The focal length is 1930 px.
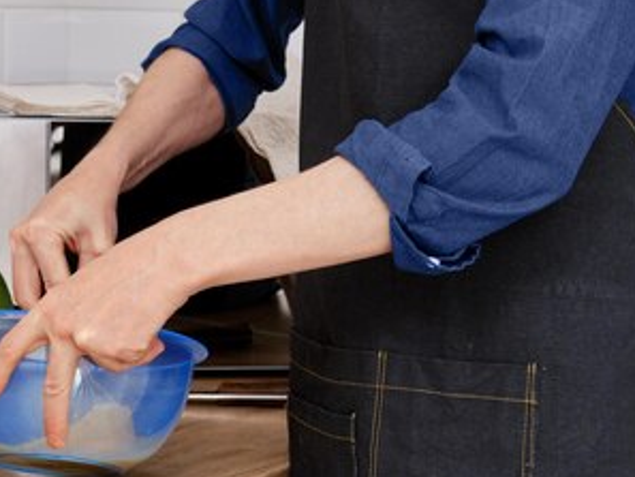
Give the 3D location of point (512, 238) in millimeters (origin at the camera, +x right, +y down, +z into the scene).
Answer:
(134, 0, 1349)

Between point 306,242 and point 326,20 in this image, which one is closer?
point 306,242

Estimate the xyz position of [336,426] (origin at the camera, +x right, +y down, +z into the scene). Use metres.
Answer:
(0.01, 0.14, 1.40)

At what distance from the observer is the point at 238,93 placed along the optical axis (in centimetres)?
166

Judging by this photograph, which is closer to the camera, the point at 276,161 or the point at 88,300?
the point at 88,300

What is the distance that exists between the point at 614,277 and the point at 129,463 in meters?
0.38

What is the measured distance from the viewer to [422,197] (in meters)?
1.20

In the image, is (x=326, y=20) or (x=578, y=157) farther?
(x=326, y=20)

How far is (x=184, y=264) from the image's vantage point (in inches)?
48.1

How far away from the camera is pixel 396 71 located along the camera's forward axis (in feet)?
4.46

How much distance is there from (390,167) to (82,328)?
0.22 m

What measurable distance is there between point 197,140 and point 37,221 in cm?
20

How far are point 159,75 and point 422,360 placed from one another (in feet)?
1.35

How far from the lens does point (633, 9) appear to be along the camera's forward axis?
1234 millimetres

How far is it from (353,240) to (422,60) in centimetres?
19

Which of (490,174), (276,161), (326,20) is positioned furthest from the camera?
(276,161)

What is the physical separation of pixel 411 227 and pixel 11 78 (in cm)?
112

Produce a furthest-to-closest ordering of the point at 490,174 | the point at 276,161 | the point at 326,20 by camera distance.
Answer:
1. the point at 276,161
2. the point at 326,20
3. the point at 490,174

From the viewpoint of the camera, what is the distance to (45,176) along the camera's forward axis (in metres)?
1.87

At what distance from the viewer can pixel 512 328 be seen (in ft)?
4.42

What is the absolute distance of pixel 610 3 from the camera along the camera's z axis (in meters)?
1.21

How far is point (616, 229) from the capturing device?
1.36m

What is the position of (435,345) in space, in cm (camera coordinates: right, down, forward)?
(8, 8, 136)
